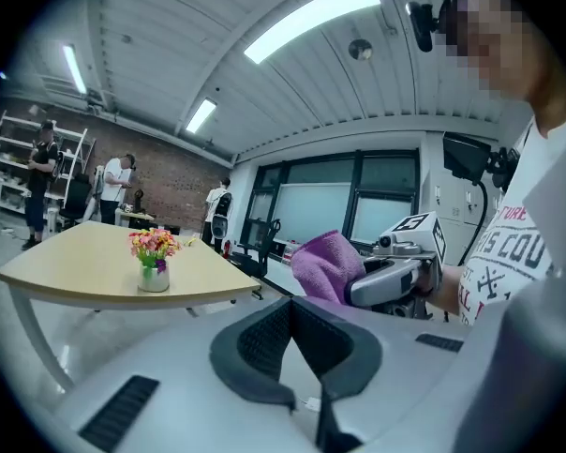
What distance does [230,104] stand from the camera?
196.6 centimetres

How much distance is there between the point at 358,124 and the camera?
173.2 cm

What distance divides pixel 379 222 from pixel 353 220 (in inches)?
15.07

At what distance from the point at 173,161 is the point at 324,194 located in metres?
3.935

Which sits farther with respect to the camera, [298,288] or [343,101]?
[298,288]

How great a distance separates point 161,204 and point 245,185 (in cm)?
234.0

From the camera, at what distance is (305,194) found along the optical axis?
2.730m

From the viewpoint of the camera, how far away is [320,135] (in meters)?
2.181

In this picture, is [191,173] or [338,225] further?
[191,173]

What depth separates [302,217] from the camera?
8.887 ft

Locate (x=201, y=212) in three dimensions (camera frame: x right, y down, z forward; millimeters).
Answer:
(-2448, -422, 3911)

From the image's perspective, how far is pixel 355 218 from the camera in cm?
205.6

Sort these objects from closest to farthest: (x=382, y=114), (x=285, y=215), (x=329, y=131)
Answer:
(x=382, y=114) < (x=329, y=131) < (x=285, y=215)

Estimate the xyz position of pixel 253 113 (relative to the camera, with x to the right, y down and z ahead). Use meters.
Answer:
(-0.555, -2.045, 2.163)

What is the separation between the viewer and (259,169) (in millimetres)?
3833

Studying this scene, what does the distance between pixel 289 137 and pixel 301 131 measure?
1.090 feet

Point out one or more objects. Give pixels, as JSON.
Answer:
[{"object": "pot", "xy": [154, 277]}]

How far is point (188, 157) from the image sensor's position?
11.068 feet
